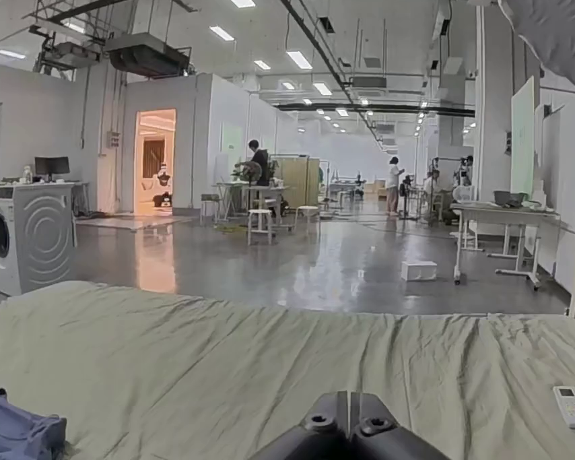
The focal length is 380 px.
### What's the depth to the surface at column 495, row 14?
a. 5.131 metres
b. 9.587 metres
a

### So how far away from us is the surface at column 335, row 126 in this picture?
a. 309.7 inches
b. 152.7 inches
a

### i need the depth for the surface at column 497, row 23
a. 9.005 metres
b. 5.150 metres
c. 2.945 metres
b

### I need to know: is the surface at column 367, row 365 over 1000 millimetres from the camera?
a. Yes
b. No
b

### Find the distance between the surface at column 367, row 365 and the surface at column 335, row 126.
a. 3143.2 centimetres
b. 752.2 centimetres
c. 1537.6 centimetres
b

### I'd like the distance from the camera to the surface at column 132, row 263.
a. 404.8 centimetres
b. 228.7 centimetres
a

